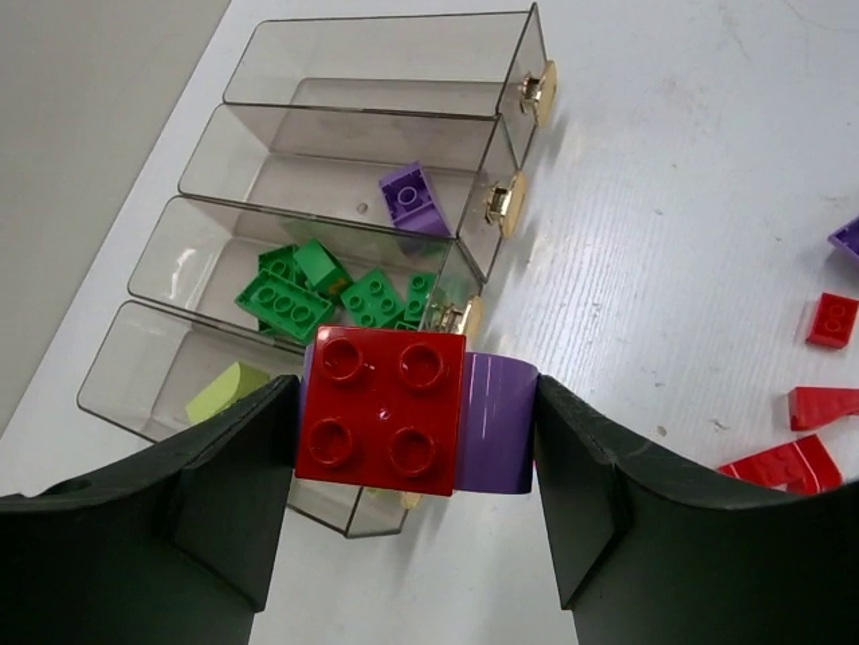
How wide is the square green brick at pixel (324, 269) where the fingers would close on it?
Close to 2.3 centimetres.
